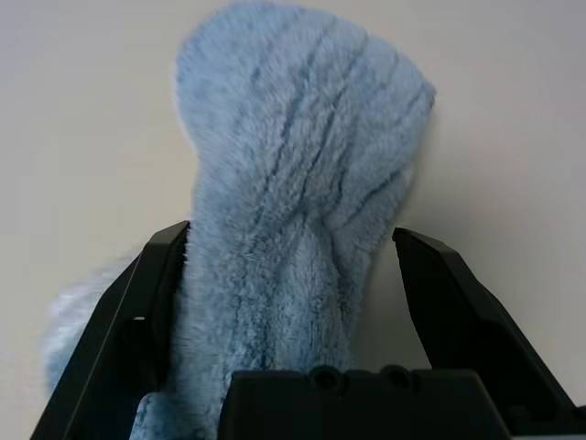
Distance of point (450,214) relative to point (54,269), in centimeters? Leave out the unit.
17.6
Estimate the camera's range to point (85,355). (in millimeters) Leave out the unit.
70
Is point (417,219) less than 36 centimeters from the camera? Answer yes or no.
Yes.
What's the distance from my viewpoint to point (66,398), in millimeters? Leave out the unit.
62
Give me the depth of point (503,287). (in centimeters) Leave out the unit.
14.3
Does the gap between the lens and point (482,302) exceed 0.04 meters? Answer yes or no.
Yes.
